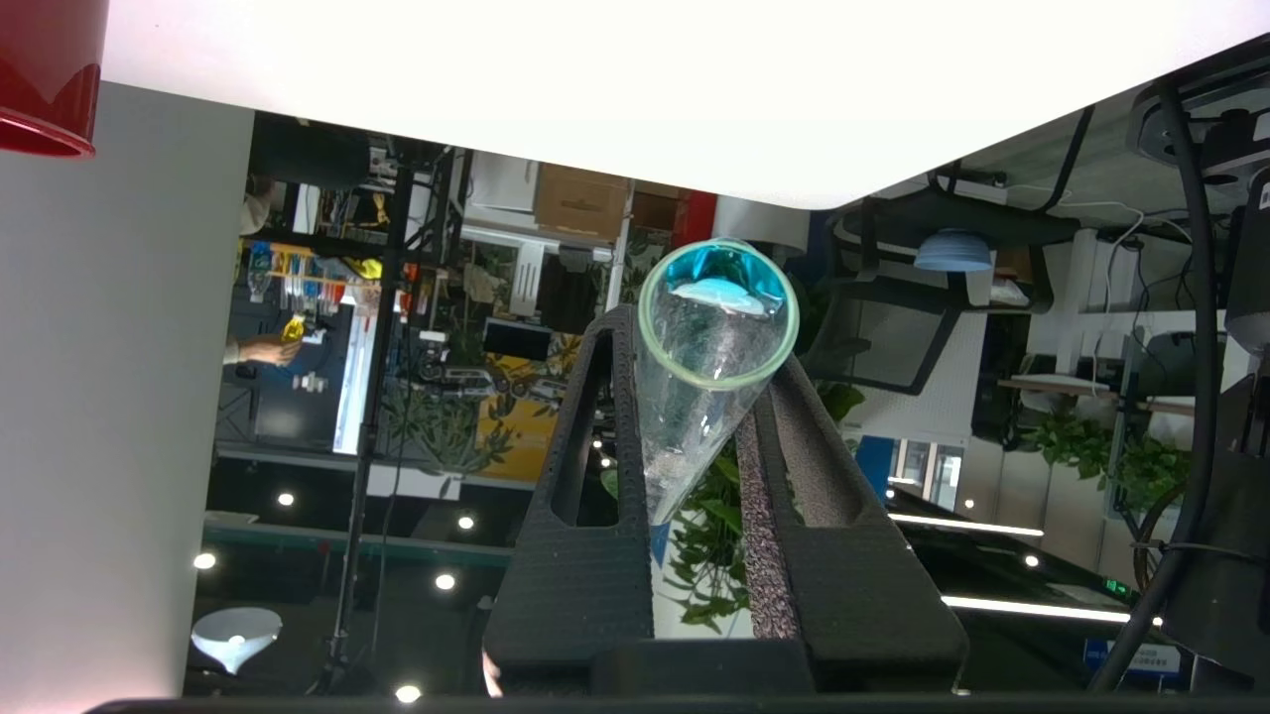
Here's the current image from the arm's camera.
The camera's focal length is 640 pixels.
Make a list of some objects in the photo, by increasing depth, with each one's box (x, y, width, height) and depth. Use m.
- blue bowl: [914, 229, 78, 44], 1.814 m
- cardboard box: [994, 249, 39, 35], 2.148 m
- black chair: [800, 188, 280, 207], 2.222 m
- cardboard box: [534, 164, 96, 78], 2.462 m
- white pendant lamp: [191, 607, 91, 67], 2.617 m
- cardboard box: [631, 181, 49, 50], 3.348 m

